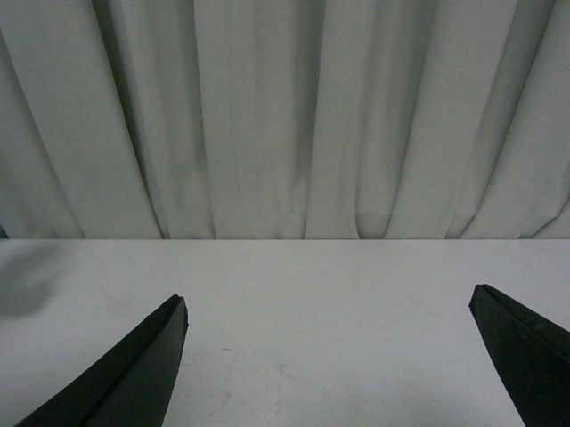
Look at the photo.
Find the depth of the pale curtain at column 285, row 116.
approximately 44.1 centimetres

How far does the surface at column 249, row 317 sit from the surface at column 83, row 181?
approximately 30.5 centimetres

I'd like to know which is nearer the camera: the surface at column 247, row 283 or the surface at column 239, row 383.
the surface at column 239, row 383

Find the distance between the surface at column 83, row 181 and the camera.
approximately 50.0 centimetres

Ranking the surface at column 292, row 43 and the surface at column 357, row 252 by distance from the camera, which comes out farther?
the surface at column 357, row 252

Estimate how far the pale curtain at column 285, row 116 lies from the surface at column 357, row 252 in the physical scene.
approximately 23.9 centimetres

Estimate depth: the surface at column 209, row 342.
approximately 40.6 centimetres

